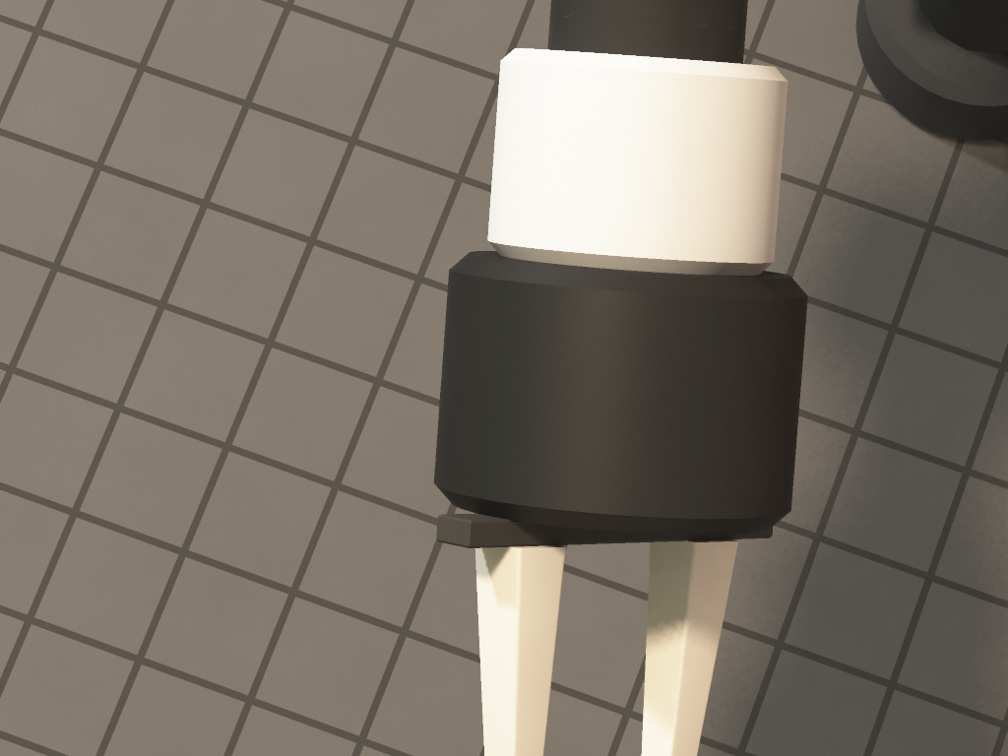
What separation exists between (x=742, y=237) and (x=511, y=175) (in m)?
0.052

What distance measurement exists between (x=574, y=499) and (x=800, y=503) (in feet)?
1.093

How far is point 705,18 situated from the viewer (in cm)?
85.2

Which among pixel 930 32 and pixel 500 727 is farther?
pixel 930 32

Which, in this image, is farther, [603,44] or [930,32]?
[930,32]

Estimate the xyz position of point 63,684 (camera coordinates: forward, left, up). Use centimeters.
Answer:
(114.6, 12.7, -8.9)

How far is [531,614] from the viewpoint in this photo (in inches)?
33.67

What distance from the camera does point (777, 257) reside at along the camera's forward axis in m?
1.188

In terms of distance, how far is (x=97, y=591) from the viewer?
115.5 cm

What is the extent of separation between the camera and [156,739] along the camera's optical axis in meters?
1.141

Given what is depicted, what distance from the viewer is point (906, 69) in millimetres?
1172

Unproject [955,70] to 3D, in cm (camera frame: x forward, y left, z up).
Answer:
(116.9, -13.3, 9.1)

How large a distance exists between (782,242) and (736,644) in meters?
0.125

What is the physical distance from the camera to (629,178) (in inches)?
33.09

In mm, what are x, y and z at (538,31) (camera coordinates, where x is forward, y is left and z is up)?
(1211, -11, 106)

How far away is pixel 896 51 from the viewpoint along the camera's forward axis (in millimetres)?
1173

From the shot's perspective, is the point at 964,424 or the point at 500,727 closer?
the point at 500,727

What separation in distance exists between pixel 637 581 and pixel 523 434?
1.047ft

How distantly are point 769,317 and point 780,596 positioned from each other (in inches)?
12.48

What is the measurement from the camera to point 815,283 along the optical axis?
1185mm
